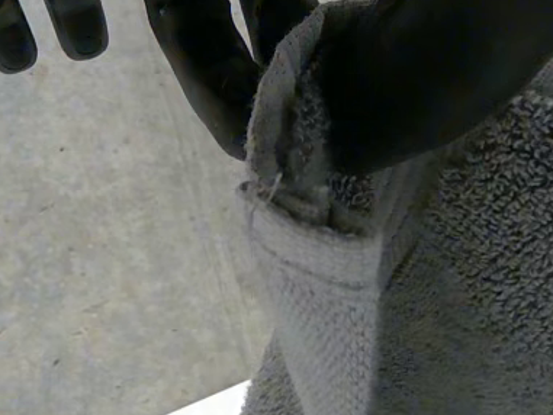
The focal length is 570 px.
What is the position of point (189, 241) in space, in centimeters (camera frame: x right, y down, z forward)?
(-10.1, 4.0, 65.8)

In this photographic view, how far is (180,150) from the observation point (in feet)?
2.161

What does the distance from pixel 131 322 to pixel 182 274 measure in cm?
7.8

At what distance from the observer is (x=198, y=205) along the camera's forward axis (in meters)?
0.664

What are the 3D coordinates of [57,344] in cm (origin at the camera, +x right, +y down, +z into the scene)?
(-23.5, 14.7, 59.7)

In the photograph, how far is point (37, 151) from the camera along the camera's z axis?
59.8 centimetres

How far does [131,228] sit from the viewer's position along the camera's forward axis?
0.632 m

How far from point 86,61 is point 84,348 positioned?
31.5 centimetres

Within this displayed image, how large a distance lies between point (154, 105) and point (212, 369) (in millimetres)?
314

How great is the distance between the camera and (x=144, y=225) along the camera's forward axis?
0.638m

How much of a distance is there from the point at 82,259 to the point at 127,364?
12.8 cm

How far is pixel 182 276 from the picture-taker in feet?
2.143

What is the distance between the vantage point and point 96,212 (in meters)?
0.619

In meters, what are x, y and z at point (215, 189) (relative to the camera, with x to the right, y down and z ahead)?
(-0.073, -0.021, 0.673)

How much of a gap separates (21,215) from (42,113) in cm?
11.1

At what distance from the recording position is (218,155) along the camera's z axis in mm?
676

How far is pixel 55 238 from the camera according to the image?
1.972 ft

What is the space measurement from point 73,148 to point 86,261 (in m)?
0.124
